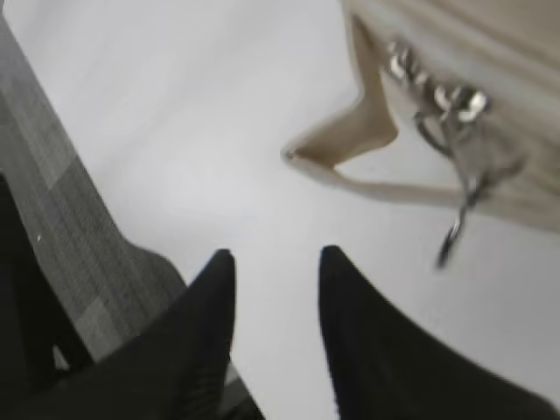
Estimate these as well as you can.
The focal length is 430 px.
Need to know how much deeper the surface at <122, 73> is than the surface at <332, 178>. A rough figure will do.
Roughly 3 in
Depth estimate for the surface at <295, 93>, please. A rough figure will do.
Roughly 8 in
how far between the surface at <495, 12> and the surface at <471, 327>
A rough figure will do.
Roughly 5 in
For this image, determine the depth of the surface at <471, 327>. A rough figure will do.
Roughly 7 in
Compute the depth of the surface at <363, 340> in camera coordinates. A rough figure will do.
Roughly 3 in
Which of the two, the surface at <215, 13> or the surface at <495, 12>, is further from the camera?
The surface at <215, 13>
